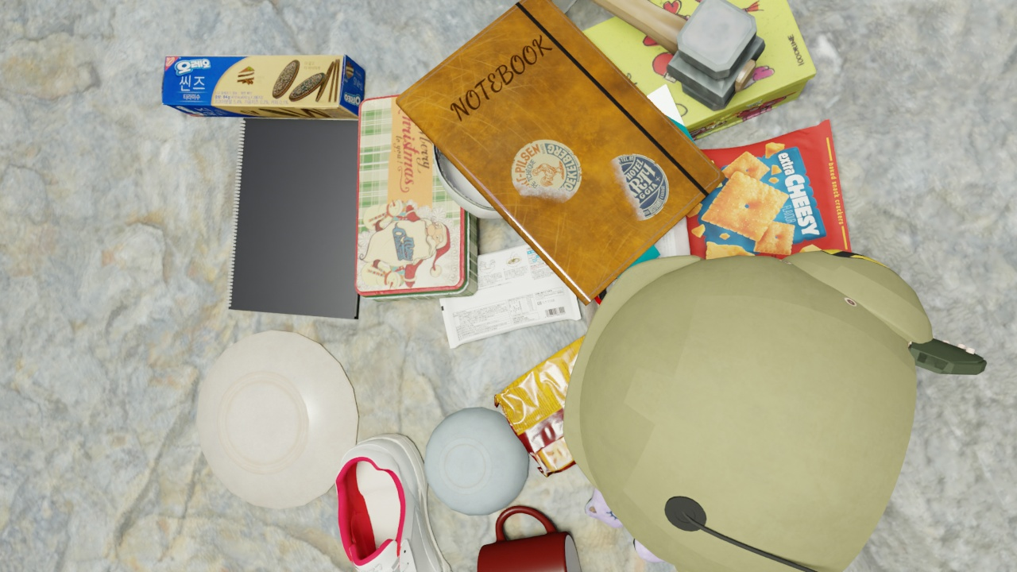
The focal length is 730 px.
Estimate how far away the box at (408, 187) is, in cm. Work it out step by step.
Edges: (393, 96), (392, 299)
Real span ~ 19.9 cm
Span in the image = sqrt((393 - 392)**2 + (299 - 96)**2) = 203 px
Depth = focal length * real span / span in the image = 730 * 19.9 / 203 = 71.6 cm
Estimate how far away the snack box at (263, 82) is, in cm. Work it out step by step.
Edges: (162, 86), (364, 86)
Real span ~ 21.2 cm
Span in the image = 364 - 162 = 202 px
Depth = focal length * real span / span in the image = 730 * 21.2 / 202 = 76.6 cm
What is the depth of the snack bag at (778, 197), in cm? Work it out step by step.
Edges: (686, 219), (846, 219)
Real span ~ 14.5 cm
Span in the image = 846 - 686 = 160 px
Depth = focal length * real span / span in the image = 730 * 14.5 / 160 = 66.2 cm
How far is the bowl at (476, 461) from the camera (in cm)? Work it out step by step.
Edges: (476, 407), (476, 515)
Real span ~ 10.5 cm
Span in the image = 515 - 407 = 108 px
Depth = focal length * real span / span in the image = 730 * 10.5 / 108 = 71.0 cm
